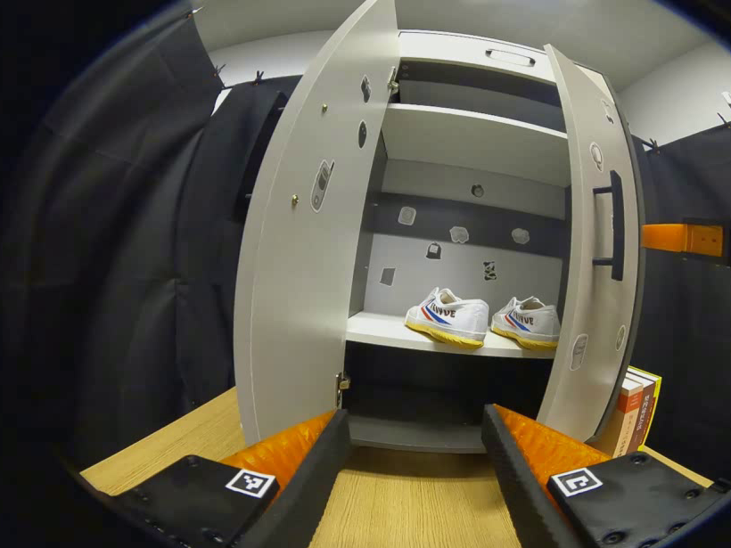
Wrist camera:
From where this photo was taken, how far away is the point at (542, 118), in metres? 0.506 m from the camera.
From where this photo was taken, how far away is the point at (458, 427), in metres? 0.446 m from the camera.
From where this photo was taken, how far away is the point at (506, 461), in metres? 0.080 m from the camera.
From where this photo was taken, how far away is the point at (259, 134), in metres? 0.922 m from the camera.
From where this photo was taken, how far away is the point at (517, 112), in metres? 0.520 m from the camera.
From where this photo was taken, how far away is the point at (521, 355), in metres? 0.369 m from the camera.
